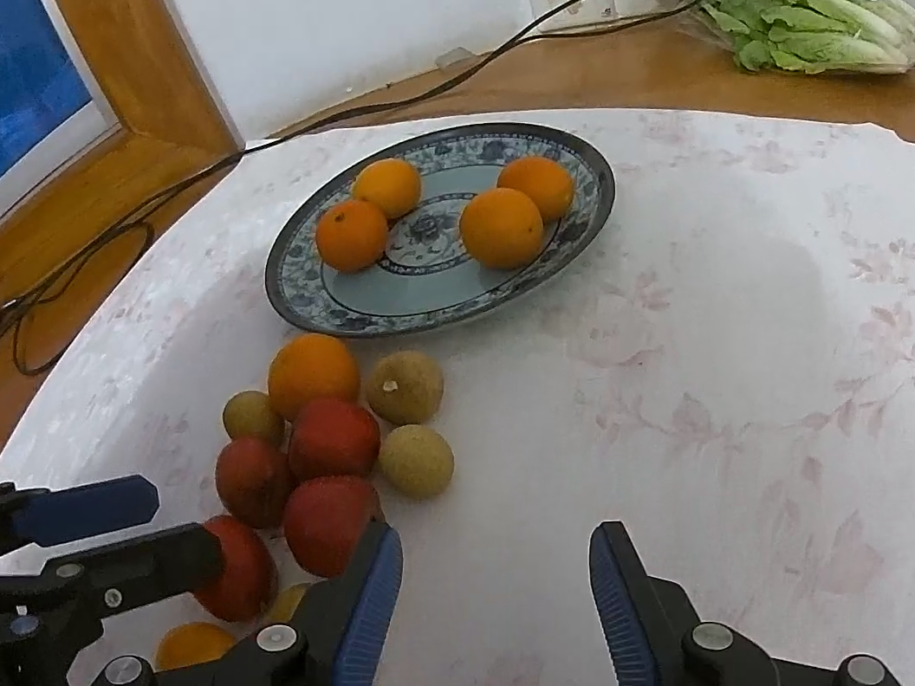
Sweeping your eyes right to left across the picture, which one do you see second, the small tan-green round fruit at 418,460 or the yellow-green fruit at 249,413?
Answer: the yellow-green fruit
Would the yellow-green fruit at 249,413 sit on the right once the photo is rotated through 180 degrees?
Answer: yes
